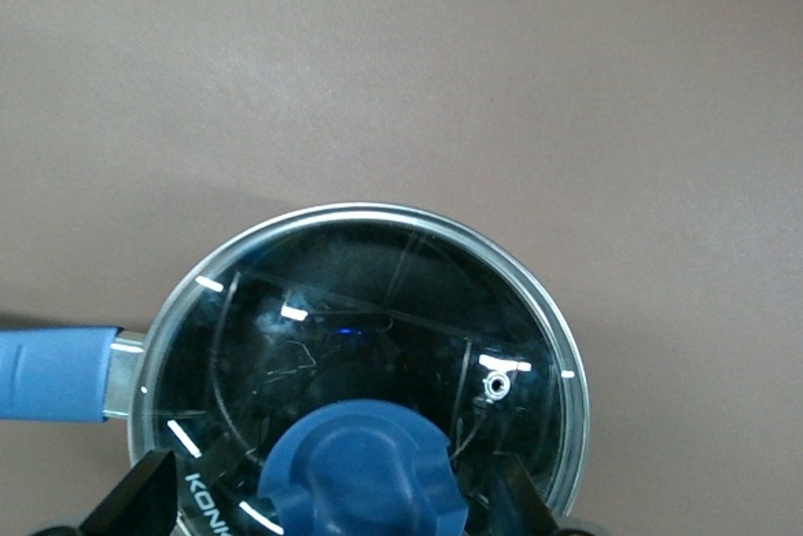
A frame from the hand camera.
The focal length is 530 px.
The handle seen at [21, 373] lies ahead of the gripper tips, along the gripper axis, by 3.3 centimetres.
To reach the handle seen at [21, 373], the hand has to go left.
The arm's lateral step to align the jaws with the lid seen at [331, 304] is 0.4 centimetres to the left.
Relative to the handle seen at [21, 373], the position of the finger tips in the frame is lower.
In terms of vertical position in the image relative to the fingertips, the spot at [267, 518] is further down.
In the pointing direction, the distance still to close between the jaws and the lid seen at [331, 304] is 4.2 centimetres.
